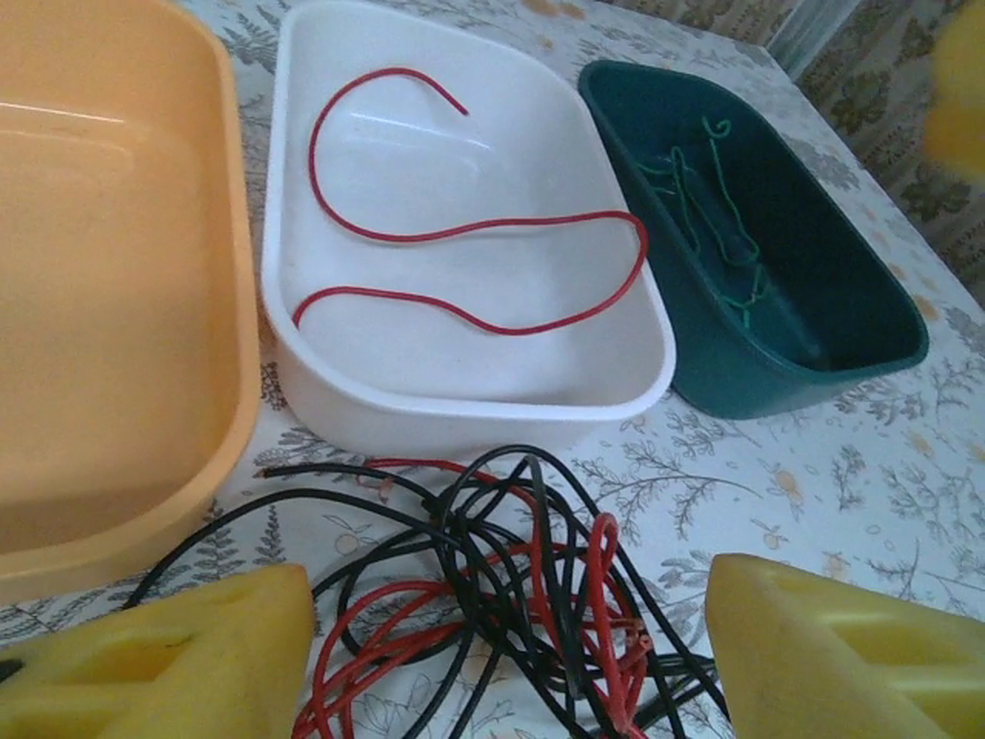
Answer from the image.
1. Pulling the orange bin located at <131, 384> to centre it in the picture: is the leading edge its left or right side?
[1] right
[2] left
[1]
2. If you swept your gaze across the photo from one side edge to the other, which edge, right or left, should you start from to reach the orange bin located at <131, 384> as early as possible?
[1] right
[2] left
[2]
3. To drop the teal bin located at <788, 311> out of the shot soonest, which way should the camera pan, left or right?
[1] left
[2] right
[1]
